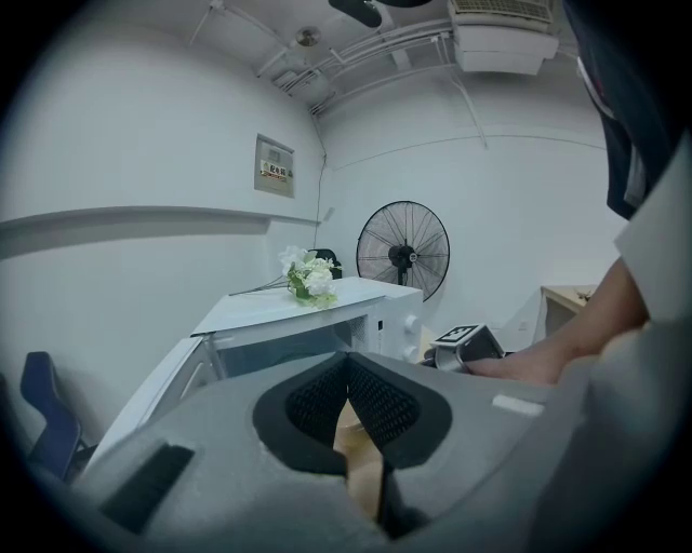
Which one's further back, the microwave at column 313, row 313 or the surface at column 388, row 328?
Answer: the surface at column 388, row 328
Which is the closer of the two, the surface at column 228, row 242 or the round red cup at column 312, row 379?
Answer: round red cup not found
